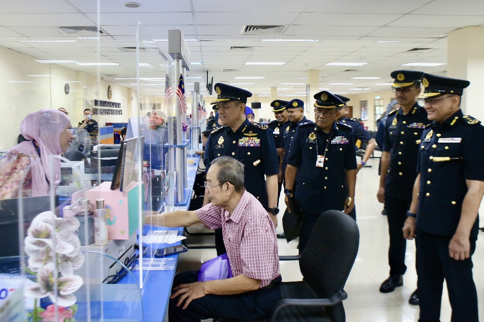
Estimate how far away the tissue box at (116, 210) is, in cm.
132.0
